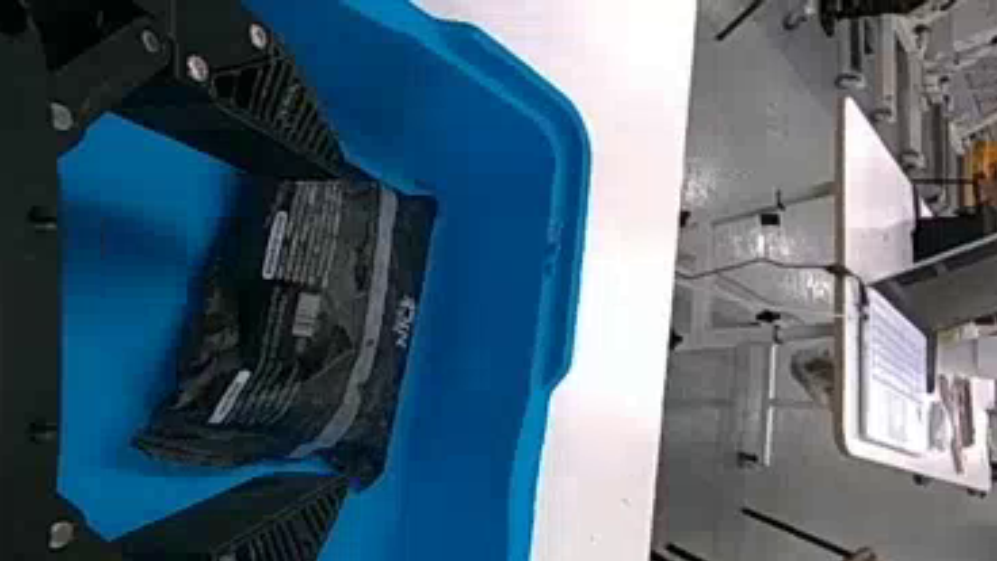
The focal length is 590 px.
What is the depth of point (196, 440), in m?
0.200
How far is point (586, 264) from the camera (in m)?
0.377
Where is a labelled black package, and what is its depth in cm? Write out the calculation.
Location: (299, 331)
Edges: (202, 305), (409, 352)
Apparent size = √((409 − 202)² + (352 − 305)²) = 212 px
Actual size ≈ 7.8 cm
Distance from the camera = focal length × actual size / apparent size = 590 × 7.8 / 212 = 21.7 cm
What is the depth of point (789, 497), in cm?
234.1
